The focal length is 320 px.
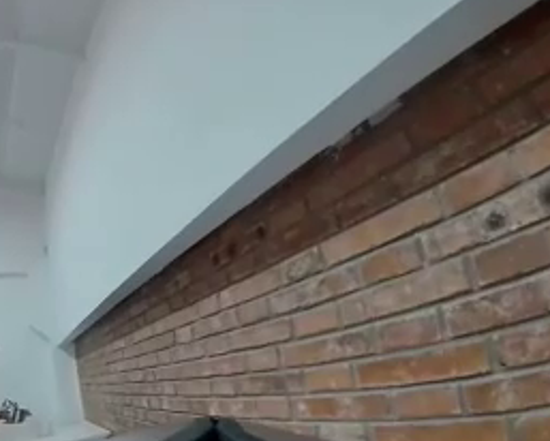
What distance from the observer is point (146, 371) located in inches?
47.02

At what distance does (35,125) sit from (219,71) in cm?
250.1

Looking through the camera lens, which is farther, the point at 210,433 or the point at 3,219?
the point at 3,219

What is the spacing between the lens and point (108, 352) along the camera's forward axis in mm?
1582

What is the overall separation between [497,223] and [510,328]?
0.146 metres

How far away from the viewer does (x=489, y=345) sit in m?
0.417

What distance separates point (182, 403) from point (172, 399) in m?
0.078

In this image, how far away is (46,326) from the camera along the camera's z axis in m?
2.303

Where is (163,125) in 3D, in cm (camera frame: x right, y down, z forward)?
(-30.6, -27.7, 87.2)

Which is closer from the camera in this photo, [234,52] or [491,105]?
[491,105]

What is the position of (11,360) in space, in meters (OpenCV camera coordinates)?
(-2.174, 1.143, 1.981)

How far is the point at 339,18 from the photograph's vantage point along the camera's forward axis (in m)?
0.473

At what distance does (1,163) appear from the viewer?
2440mm

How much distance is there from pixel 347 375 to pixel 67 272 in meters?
1.946

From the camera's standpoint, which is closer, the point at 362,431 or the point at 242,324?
the point at 362,431

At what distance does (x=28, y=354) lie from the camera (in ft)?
6.885

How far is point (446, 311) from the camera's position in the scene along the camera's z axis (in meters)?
0.471

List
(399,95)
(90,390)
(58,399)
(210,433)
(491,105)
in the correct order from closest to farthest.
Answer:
(210,433) < (491,105) < (399,95) < (90,390) < (58,399)

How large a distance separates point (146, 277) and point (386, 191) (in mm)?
864

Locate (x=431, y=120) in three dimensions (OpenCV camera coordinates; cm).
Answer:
(25.6, -16.4, 51.6)

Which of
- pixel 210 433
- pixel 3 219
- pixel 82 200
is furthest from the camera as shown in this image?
pixel 3 219

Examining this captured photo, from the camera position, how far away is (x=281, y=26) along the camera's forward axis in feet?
1.844

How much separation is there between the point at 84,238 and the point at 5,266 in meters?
1.677
